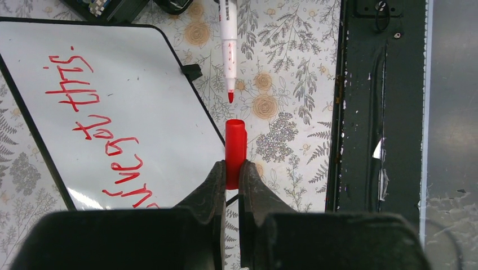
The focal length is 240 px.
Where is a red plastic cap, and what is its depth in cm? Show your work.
Pixel: (236, 133)
Edge pixels: (235, 119), (235, 188)
Apparent size = 188 - 119 = 69 px
Physical size ~ 3.8 cm
Distance = focal length * physical size / apparent size = 240 * 3.8 / 69 = 13.2 cm
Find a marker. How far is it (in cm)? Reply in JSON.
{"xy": [231, 25], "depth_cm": 13.1}
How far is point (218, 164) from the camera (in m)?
0.131
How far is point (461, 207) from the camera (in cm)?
35.9
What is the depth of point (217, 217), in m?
0.064
